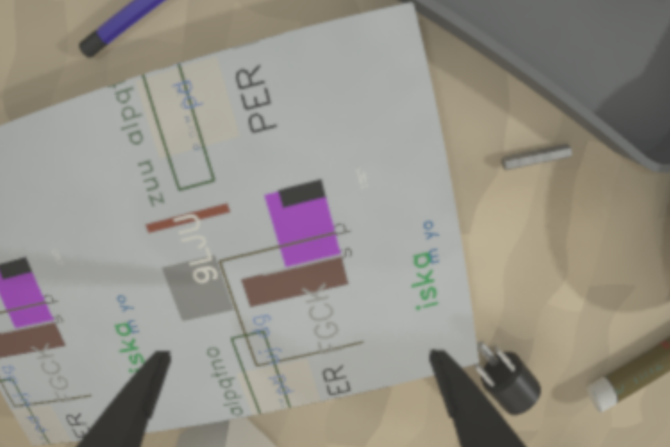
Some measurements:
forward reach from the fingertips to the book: 5.3 cm
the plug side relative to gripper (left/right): Right
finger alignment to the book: 3.6 cm left, then 2.4 cm up
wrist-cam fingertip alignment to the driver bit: 10.5 cm right, then 5.2 cm up
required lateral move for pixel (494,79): Right
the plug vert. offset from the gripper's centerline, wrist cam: 5.2 cm down
